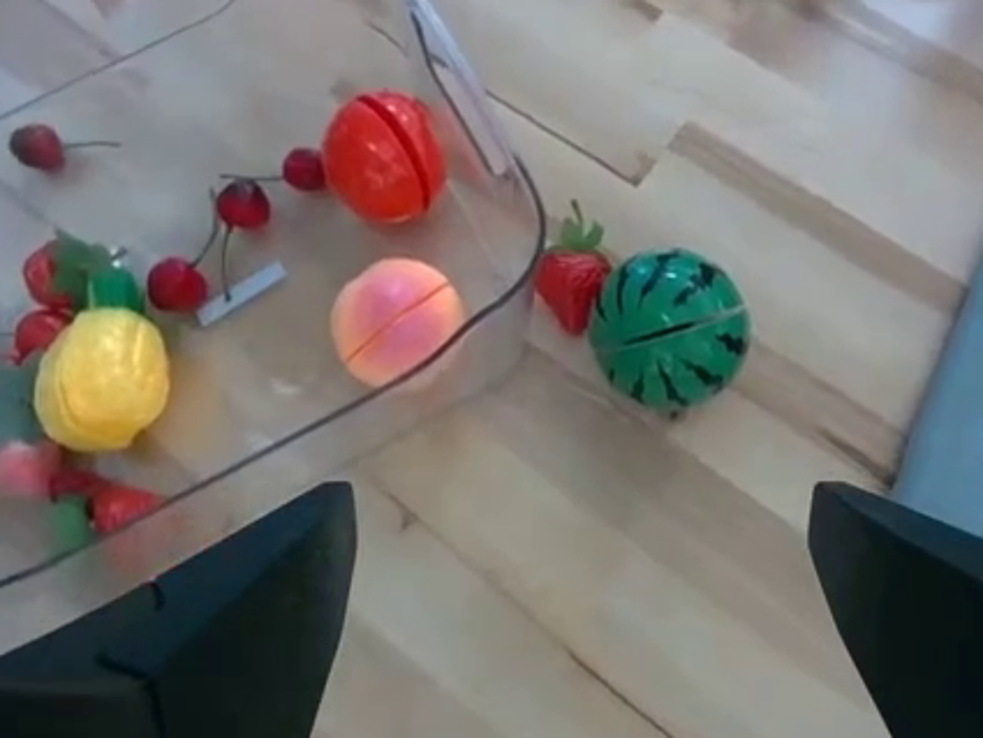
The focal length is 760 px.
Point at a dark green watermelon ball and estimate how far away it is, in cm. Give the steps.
Pixel: (667, 329)
Opposite edges: (633, 257), (703, 398)
Size in the image = sqrt((703 - 633)**2 + (398 - 257)**2) = 157 px
Real size ~ 5.9 cm
Distance from the camera = focal length * real size / size in the image = 760 * 5.9 / 157 = 28.6 cm
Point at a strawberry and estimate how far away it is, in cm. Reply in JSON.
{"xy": [574, 264], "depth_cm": 31.0}
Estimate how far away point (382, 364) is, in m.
0.292
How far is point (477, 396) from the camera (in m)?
0.328
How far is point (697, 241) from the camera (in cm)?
34.0
